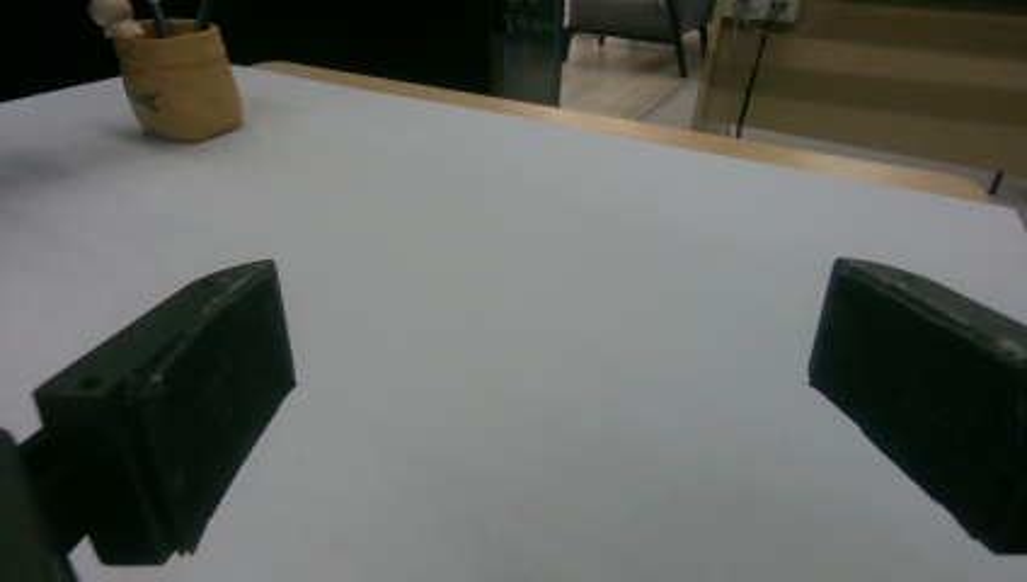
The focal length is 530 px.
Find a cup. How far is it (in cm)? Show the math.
Position in the image: (175, 81)
Edge pixels: (126, 97), (227, 63)
Size in pixels = sqrt((227 - 126)^2 + (97 - 63)^2) = 107 px
Real size: about 8.1 cm
Depth = focal length * real size / size in pixels = 530 * 8.1 / 107 = 40.1 cm
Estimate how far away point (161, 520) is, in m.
0.062
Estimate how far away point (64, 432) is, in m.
0.056
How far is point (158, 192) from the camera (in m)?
0.347
